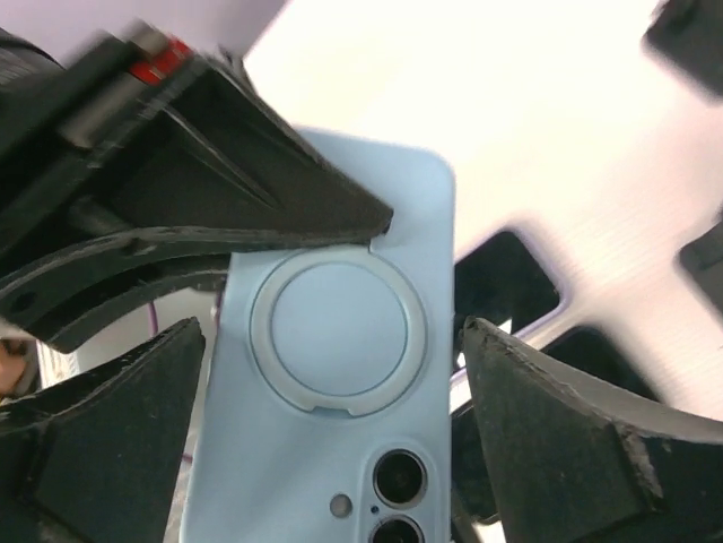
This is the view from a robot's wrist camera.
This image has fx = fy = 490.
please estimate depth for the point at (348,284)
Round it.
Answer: about 15 cm
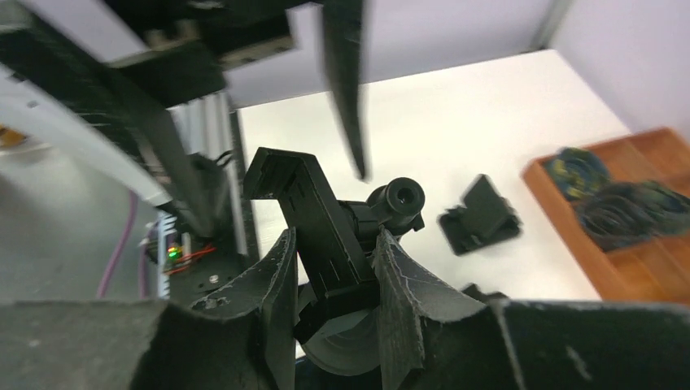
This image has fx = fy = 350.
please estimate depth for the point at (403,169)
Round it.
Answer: about 61 cm
